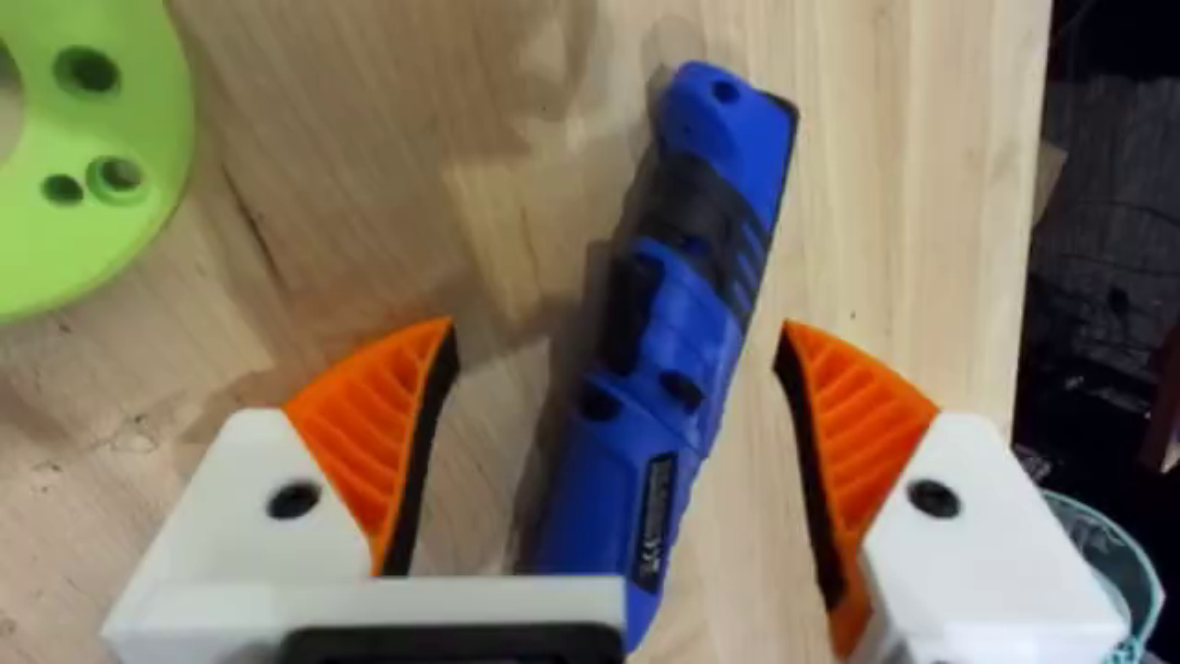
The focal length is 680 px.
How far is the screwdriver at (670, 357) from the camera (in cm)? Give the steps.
Actual span: about 4.4 cm
Opposite edges: (597, 335), (731, 377)
Span in the image = sqrt((731 - 597)^2 + (377 - 335)^2) = 140 px
Distance from the camera = focal length * actual span / span in the image = 680 * 4.4 / 140 = 21.4 cm
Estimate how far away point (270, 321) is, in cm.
17.2
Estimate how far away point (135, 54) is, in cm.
12.6
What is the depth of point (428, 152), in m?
0.178
